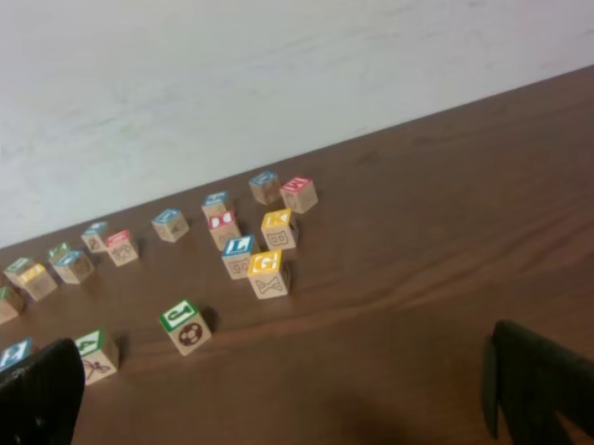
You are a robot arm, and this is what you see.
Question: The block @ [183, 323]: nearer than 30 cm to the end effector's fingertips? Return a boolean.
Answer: True

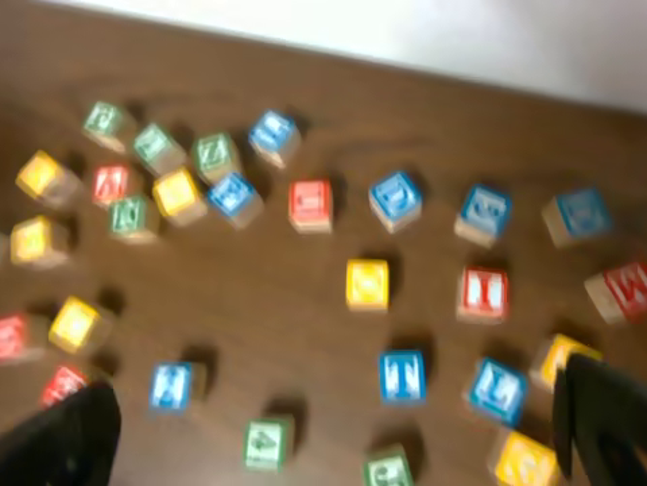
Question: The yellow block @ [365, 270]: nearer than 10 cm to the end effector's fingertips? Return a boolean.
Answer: False

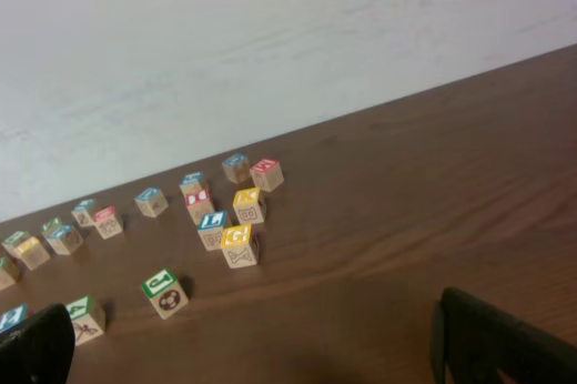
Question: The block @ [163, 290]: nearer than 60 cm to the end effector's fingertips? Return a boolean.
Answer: True

